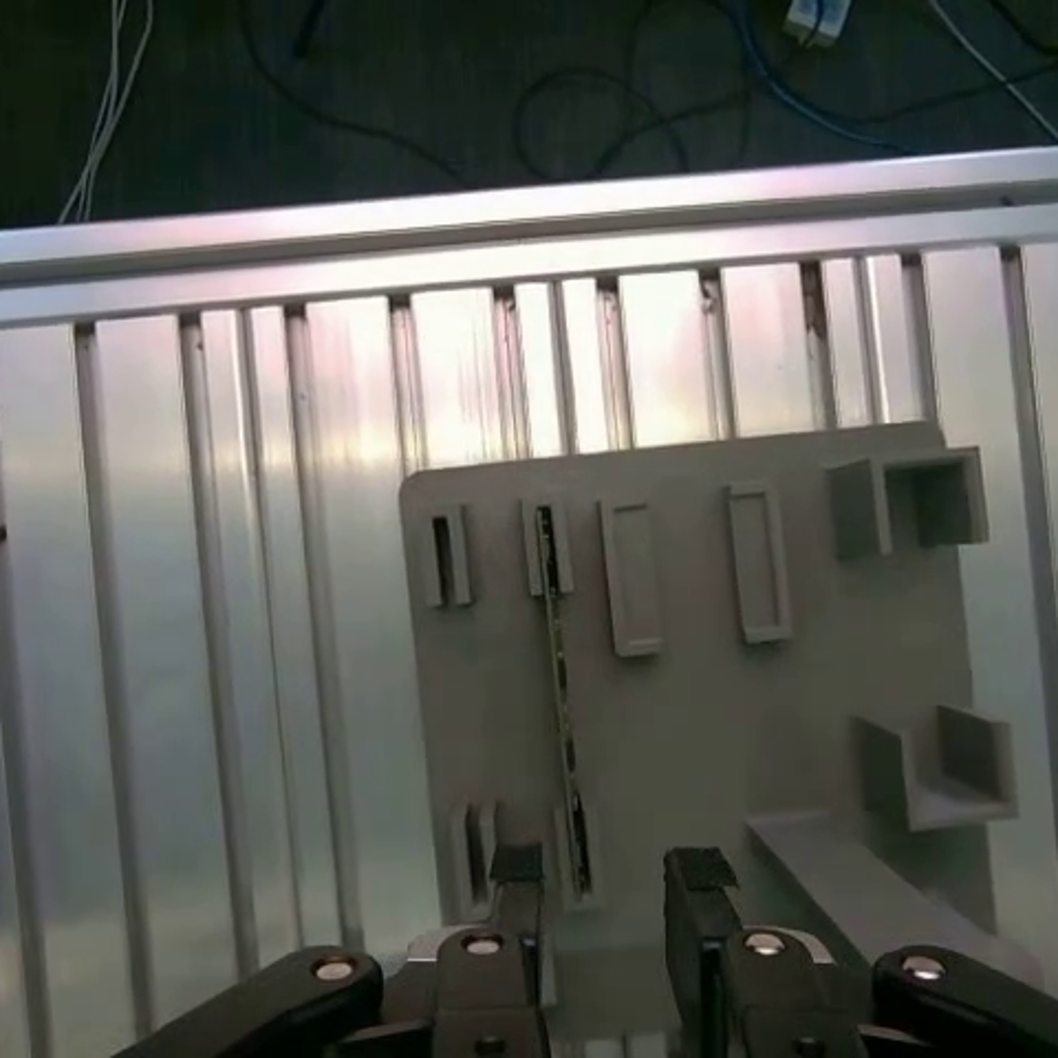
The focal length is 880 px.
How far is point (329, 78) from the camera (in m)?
1.15
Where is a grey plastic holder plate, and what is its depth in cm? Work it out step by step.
Pixel: (728, 649)
Edges: (429, 761), (968, 706)
Size in pixels = sqrt((968 - 429)**2 + (761 - 706)**2) = 542 px
True size ~ 20.3 cm
Distance from the camera = focal length * true size / size in pixels = 880 * 20.3 / 542 = 33.0 cm
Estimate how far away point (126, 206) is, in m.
1.14
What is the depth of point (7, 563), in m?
0.33
